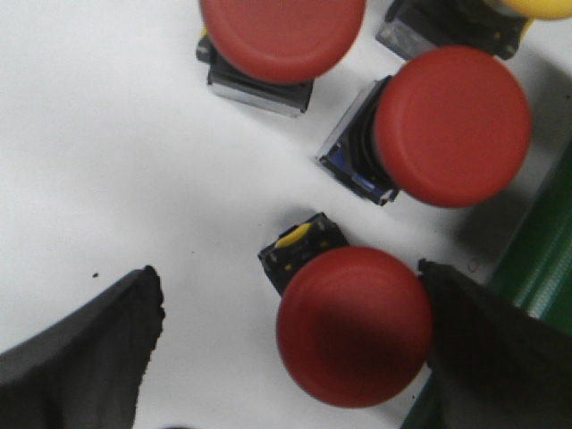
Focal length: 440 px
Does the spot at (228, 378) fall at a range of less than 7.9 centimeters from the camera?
no
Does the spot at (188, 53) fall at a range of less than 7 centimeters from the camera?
no
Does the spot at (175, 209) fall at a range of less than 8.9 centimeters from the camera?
no
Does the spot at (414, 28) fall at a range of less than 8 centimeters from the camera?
no
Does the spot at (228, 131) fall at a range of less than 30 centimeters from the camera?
yes
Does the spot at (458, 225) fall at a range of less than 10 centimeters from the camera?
no
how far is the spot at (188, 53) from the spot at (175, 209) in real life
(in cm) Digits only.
6.2
